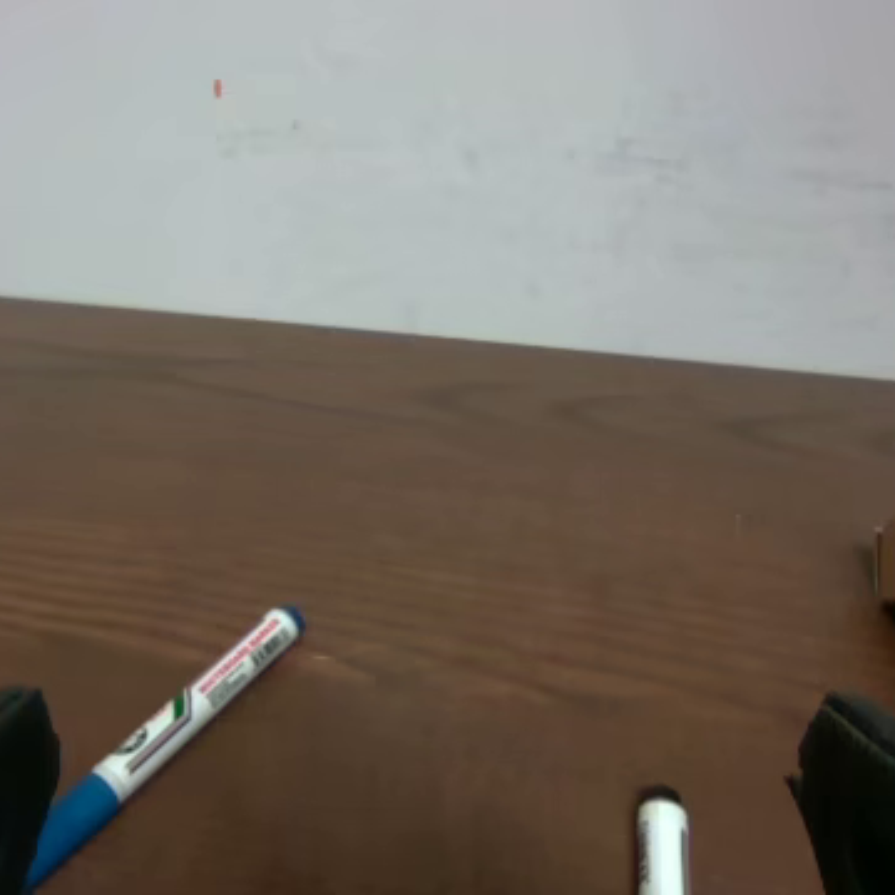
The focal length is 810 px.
As a diptych made by cutting this image in two, which panel omits the whiteboard marker at (660, 816), right or left? left
To grab the blue marker at (80, 811) from the side while staying clear of the whiteboard marker at (660, 816), approach from its left or right side, camera's view? left
